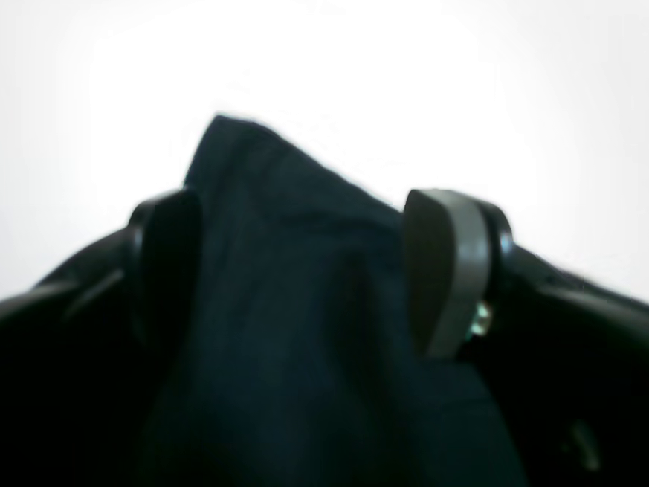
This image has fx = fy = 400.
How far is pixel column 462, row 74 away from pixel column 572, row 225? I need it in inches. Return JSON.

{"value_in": 4}

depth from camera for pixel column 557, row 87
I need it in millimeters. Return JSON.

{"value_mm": 220}

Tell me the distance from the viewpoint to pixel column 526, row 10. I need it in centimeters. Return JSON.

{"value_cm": 23}

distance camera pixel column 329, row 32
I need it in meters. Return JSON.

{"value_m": 0.20}

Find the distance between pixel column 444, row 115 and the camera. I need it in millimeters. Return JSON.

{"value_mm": 200}

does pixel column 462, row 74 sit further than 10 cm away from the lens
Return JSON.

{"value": true}

